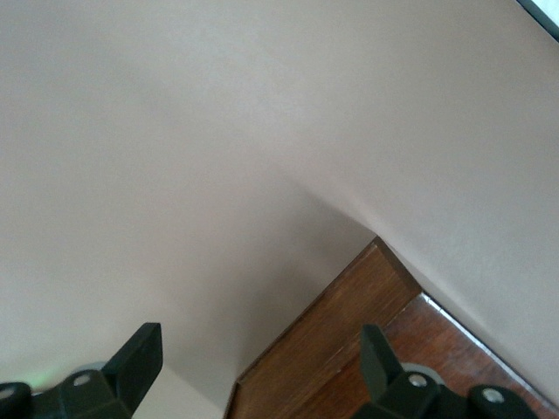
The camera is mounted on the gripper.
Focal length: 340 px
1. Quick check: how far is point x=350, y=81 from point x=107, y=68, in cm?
Roughly 36.0 centimeters.
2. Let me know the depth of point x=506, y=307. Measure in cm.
Roughly 51.9 centimeters.
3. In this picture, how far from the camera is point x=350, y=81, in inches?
Roughly 18.9 inches.
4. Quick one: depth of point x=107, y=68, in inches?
Roughly 19.8 inches.
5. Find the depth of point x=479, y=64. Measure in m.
Roughly 0.465 meters.
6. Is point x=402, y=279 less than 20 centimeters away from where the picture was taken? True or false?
False.
